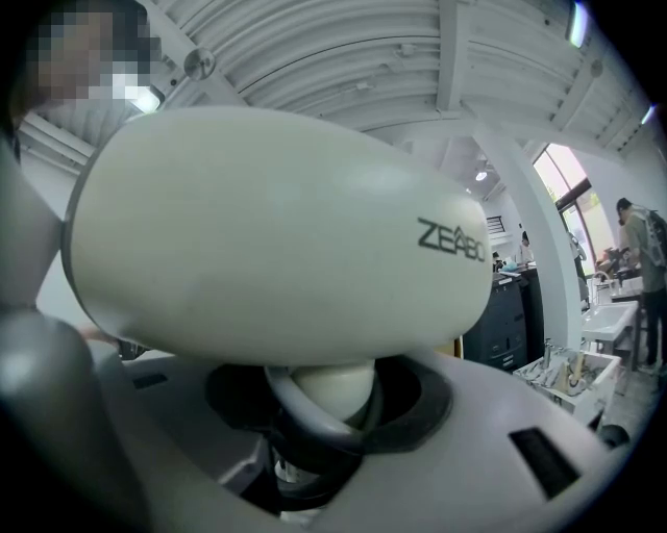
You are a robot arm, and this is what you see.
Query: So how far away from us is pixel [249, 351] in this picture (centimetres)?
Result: 4.7 cm
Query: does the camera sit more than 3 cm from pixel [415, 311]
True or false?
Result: true
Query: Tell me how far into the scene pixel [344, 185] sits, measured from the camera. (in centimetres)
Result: 4.4 cm
